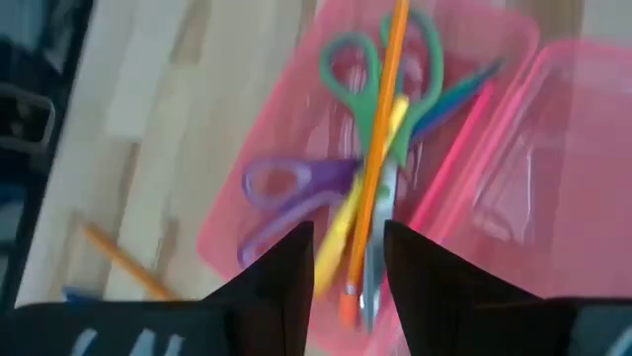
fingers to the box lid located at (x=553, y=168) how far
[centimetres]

14.7 centimeters

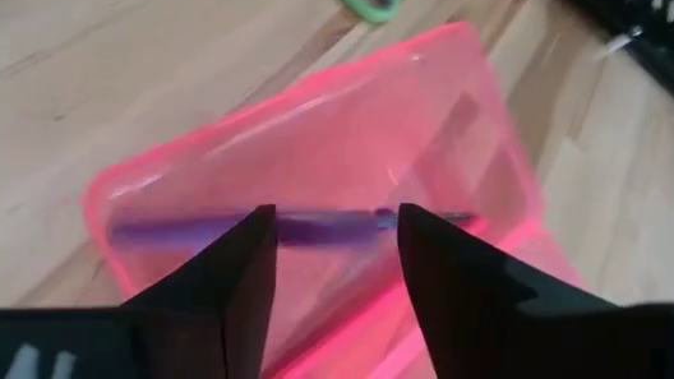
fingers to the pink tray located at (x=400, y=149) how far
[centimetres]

15.6 centimeters

